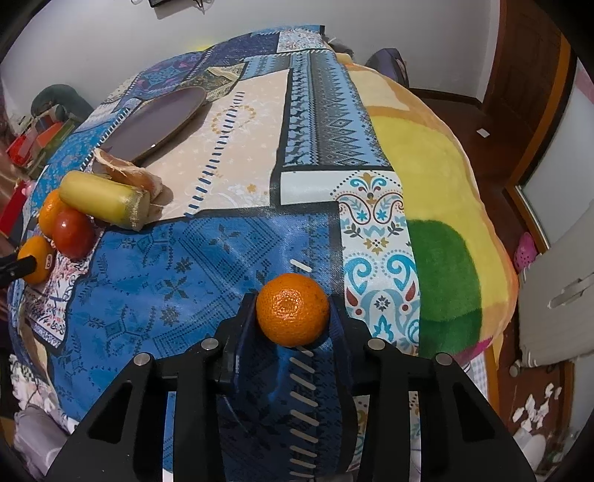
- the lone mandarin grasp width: 35 millimetres
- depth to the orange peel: 149 millimetres
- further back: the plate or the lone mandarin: The plate
